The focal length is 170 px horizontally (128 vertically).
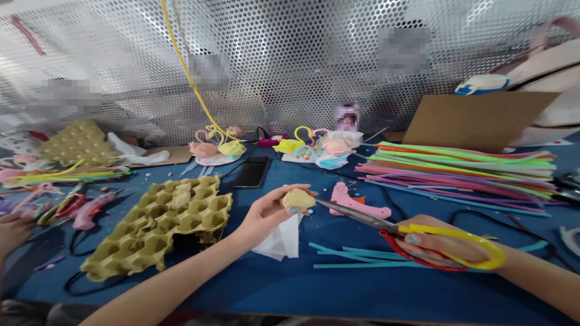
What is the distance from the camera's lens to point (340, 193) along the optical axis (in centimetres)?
36.4

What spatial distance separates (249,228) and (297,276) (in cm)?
12.8

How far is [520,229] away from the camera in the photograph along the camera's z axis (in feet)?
0.90

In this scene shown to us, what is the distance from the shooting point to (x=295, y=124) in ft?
2.01

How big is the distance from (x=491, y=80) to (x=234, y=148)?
0.64m

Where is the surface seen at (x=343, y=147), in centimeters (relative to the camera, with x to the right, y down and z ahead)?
(14.9, -5.5, 48.0)

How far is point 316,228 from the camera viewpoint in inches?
12.28

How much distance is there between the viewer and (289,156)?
20.70 inches

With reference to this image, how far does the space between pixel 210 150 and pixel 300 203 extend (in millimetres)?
461

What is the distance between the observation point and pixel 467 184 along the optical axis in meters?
0.35

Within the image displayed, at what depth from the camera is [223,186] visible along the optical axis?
0.47 meters

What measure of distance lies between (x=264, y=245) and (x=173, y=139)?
673mm

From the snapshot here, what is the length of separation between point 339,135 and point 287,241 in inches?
17.43

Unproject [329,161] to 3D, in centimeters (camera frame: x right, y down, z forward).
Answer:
(9.9, -0.3, 42.9)

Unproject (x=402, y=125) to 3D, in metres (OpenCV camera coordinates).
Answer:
(0.380, -0.167, 0.585)

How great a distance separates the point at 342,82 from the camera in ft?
1.63

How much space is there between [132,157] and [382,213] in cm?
80.4

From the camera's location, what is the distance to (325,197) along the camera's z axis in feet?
1.27
